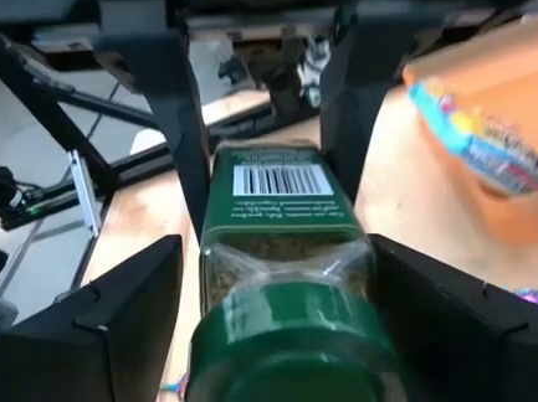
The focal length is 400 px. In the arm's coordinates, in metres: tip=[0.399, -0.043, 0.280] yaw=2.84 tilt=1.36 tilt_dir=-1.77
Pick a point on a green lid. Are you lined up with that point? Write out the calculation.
Green lid: pixel (292, 344)
Spot straight below the gripper: (270, 249)
Offset right in the image ≈ 0.008 m
Offset up in the image ≈ -0.042 m
Image right, in the arm's axes = (cos(yaw), sin(yaw)) = (cos(2.84), sin(2.84)) = (-0.955, 0.297)
Image up, in the arm's axes = (-sin(yaw), cos(yaw)) = (-0.297, -0.955)
Move = offset right · image right + offset up · image up = 0.008 · (-0.955, 0.297) + (-0.042) · (-0.297, -0.955) = (0.005, 0.042) m
Target = tip + move = (0.399, -0.043) + (0.005, 0.042) = (0.404, -0.001) m
Distance to move = √(0.005² + 0.042²) = 0.042 m
Lined up (within 0.02 m)? 0.042 ≥ 0.02, so no
